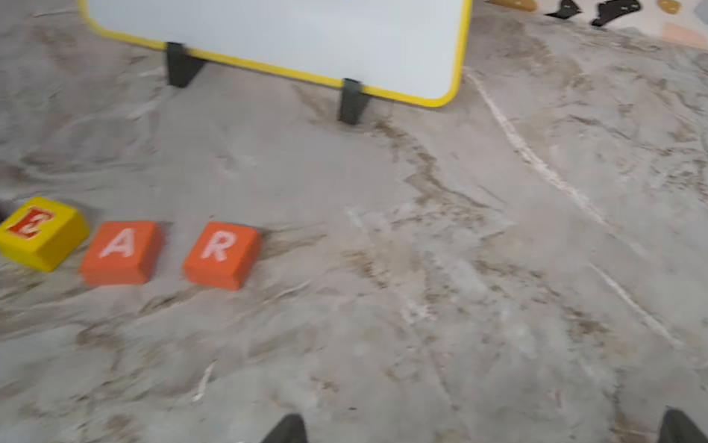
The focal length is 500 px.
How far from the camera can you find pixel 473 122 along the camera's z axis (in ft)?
1.25

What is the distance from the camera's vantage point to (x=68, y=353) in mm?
303

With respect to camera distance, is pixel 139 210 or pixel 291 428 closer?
pixel 291 428

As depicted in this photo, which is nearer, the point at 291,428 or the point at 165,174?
the point at 291,428

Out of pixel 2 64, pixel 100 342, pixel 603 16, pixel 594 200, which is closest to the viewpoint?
pixel 100 342

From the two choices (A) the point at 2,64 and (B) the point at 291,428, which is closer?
(B) the point at 291,428

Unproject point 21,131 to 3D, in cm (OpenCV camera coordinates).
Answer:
(-21.4, -6.1, 40.3)

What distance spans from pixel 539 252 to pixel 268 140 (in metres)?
0.21

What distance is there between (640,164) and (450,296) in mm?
185

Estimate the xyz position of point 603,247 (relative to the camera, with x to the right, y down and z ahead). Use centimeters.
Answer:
(16.4, 1.7, 30.5)

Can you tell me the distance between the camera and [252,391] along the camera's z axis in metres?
0.28

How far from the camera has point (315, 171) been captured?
36.3 centimetres

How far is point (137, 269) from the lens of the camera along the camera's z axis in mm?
313

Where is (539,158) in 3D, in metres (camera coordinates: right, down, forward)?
(0.140, -0.044, 0.356)

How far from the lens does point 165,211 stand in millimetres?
353

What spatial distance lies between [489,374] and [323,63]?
0.24 m

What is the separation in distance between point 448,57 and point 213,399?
0.782ft

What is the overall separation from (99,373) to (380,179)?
6.95 inches

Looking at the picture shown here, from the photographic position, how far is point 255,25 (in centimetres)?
39.3

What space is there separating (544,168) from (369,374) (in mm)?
184

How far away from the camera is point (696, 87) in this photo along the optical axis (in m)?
0.39

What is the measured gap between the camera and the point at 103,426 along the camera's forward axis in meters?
0.28

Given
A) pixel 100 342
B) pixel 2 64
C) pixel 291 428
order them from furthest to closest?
pixel 2 64
pixel 100 342
pixel 291 428
